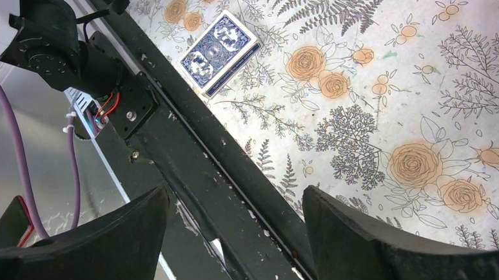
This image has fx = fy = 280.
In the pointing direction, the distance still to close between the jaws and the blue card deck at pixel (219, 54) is 8.7 in.
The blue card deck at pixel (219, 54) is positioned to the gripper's left.
